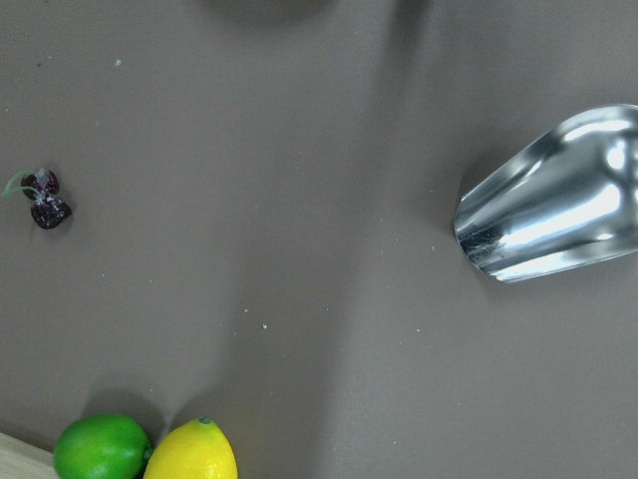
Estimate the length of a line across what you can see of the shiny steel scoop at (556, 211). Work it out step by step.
True size ~ 9.4 cm
Edges: (538, 139), (571, 268)
Size in pixels = sqrt((571 - 538)**2 + (268 - 139)**2) = 133 px
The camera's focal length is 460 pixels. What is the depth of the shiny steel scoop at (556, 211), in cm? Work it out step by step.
Distance from the camera = focal length * true size / size in pixels = 460 * 9.4 / 133 = 32.5 cm
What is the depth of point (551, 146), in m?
0.321
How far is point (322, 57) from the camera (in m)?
0.359
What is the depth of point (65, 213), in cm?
37.3
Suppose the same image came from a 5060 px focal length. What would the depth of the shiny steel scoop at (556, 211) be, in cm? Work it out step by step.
Distance from the camera = focal length * true size / size in pixels = 5060 * 9.4 / 133 = 357.6 cm
